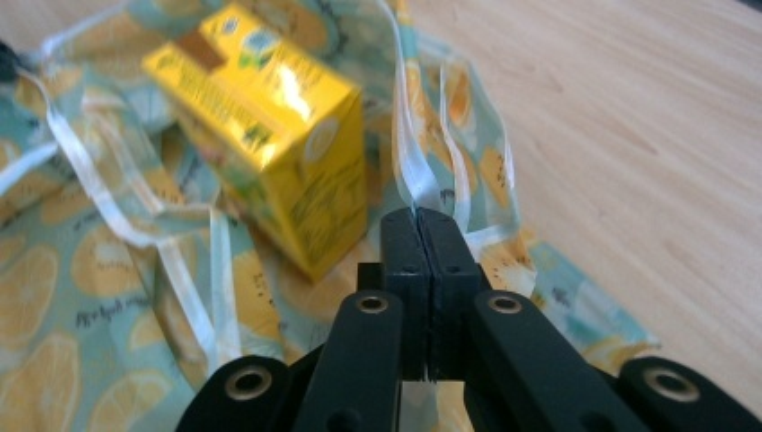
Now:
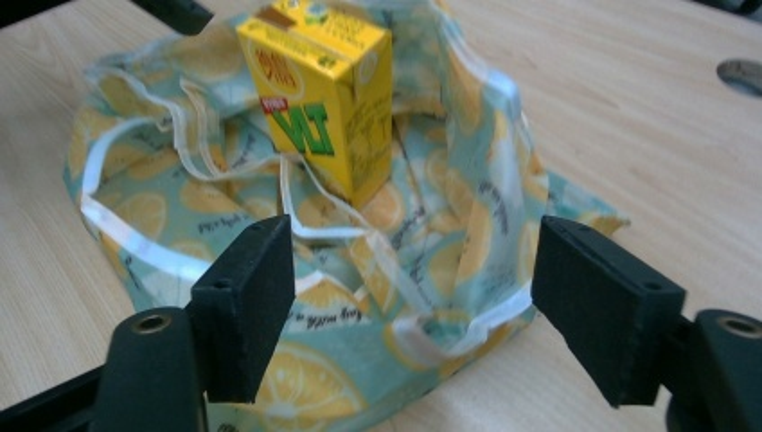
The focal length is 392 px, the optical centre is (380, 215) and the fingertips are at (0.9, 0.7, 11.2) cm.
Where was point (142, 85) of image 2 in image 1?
[48, 97]
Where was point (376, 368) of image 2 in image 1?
out of view
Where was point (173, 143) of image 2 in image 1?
[82, 185]
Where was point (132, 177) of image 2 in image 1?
[41, 217]
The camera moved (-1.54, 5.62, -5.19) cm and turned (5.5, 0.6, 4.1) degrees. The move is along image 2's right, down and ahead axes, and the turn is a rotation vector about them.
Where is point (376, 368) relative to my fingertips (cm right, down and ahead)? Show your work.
Match in image 1: out of view, so can't triangulate
Estimated depth ≈ 17.4 cm
Right of the camera = (x − centre x) × depth / focal length = (376 − 380) × 17.4 / 392 = -0.2 cm
Down from the camera = (y − centre y) × depth / focal length = (368 − 215) × 17.4 / 392 = 6.8 cm
Offset = (right, down, depth) − fingertips = (-0.2, 6.8, 17.4) − (0.9, 0.7, 11.2) = (-1.1, 6.1, 6.2) cm
If I closed now, would that point be between the fingertips? no
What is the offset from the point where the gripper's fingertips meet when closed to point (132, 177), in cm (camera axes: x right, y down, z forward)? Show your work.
Match in image 1: (41, 217)
Lens distortion: small
Corrected for the turn = (41, 217) rotated by (-5.5, -0.6, -4.1) degrees = (33, 280)
Disparity in y = 280 − 177 = 103 px
Pixels from centre = 280 − 215 = 65 px
Depth = (focal length × move down − pixels from centre × move ahead) / disparity = (392 × 5.62 − 65 × (-5.19)) / 103 = (2203.04 − (-337.35)) / 103 = 2540.39 / 103 = 24.7 cm
Right of the camera ≈ -15.8 cm
Down from the camera ≈ -2.4 cm
Offset = (right, down, depth) − fingertips = (-15.8, -2.4, 24.7) − (0.9, 0.7, 11.2) = (-16.7, -3.1, 13.5) cm
If I closed now, would that point be between the fingertips? no
